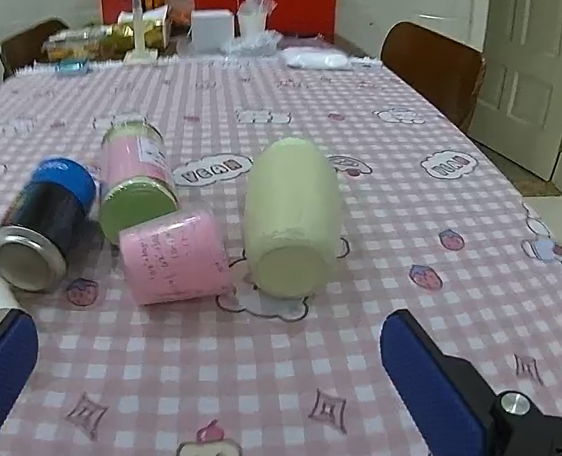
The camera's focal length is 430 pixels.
Guess how far the spot at (105, 244) is from the lens. 353 millimetres from the camera.
Depth ordering question: the pink cup at pixel (171, 255) in front of the doorway at pixel (537, 19) relative to the camera? Yes
From where the camera stands, is the spot at (280, 247) or the spot at (458, 136) closer? The spot at (280, 247) sits closer.
What's the distance from my viewpoint to the spot at (241, 136)? Estimated at 547 millimetres.
Measured from the camera, is the spot at (355, 374) farther than the spot at (374, 312)? No
What's the camera depth reading for the spot at (357, 378)? It's roughly 265 millimetres from the lens.
